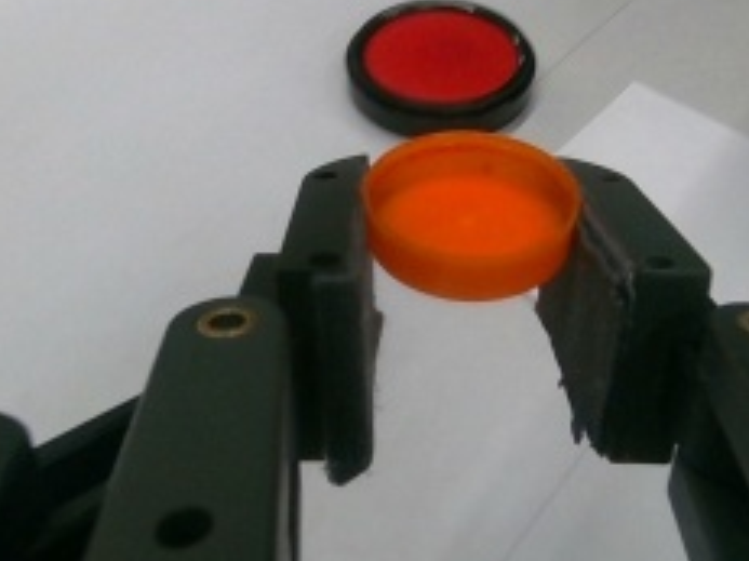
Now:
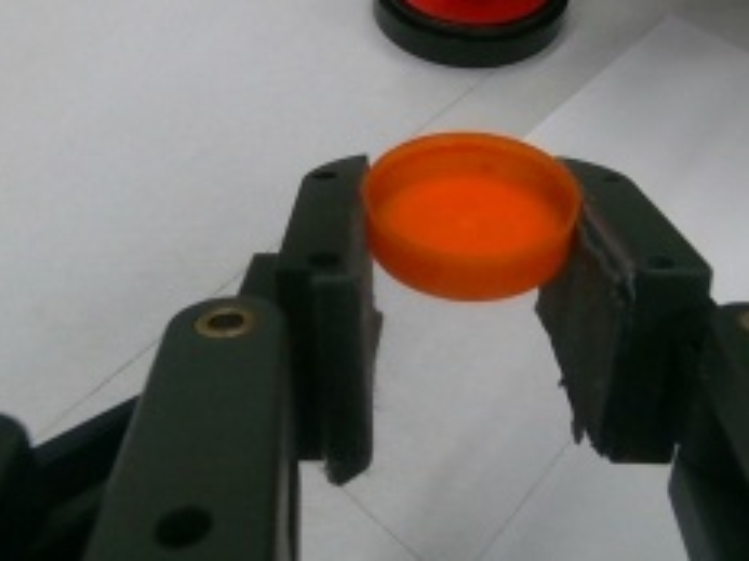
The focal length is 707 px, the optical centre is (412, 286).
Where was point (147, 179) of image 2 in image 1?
[130, 266]
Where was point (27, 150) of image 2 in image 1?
[14, 241]
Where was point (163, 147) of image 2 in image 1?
[146, 233]
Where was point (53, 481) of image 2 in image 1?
on the gripper
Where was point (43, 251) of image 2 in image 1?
[29, 342]
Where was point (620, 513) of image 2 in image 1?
out of view
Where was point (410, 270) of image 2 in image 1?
on the gripper
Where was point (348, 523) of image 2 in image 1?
out of view
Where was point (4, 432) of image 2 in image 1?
on the gripper
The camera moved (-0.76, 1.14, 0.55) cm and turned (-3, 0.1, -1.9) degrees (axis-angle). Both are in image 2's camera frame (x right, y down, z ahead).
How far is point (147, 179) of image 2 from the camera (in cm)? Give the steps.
Match in image 1: (130, 266)
Lens distortion: small
With the camera's turn undone = (130, 266) rotated by (3, -0.1, 1.9) degrees = (129, 219)
Disparity in y = 219 - 179 = 40 px
Pixels from centre = 219 - 286 = -67 px
Depth = (focal length × move down - pixels from centre × move ahead) / disparity = (707 × 1.14 - (-67) × 0.55) / 40 = (805.98 - (-36.85)) / 40 = 842.83 / 40 = 21.1 cm
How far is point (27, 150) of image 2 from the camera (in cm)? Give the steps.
Match in image 1: (14, 241)
Lens distortion: small
With the camera's turn undone = (14, 241) rotated by (3, -0.1, 1.9) degrees = (13, 190)
Disparity in y = 190 - 150 = 40 px
Pixels from centre = 190 - 286 = -96 px
Depth = (focal length × move down - pixels from centre × move ahead) / disparity = (707 × 1.14 - (-96) × 0.55) / 40 = (805.98 - (-52.8)) / 40 = 858.78 / 40 = 21.5 cm
